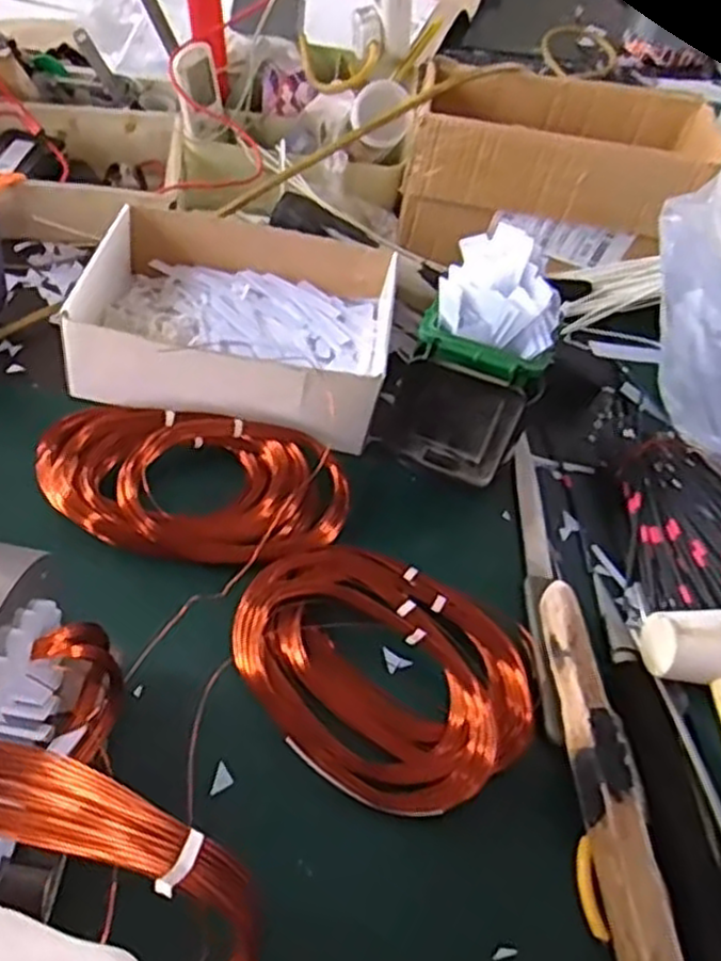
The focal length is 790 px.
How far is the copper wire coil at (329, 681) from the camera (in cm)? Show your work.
Edge pixels: (281, 558), (481, 789)
Real size ≈ 18.9 cm
Size in pixels = √((481 - 281)² + (789 - 558)²) = 306 px
Depth = focal length × real size / size in pixels = 790 × 18.9 / 306 = 48.8 cm
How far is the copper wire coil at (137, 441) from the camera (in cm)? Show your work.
Edge pixels: (34, 466), (350, 506)
Real size ≈ 22.8 cm
Size in pixels = √((350 - 34)² + (506 - 466)²) = 319 px
Depth = focal length × real size / size in pixels = 790 × 22.8 / 319 = 56.5 cm
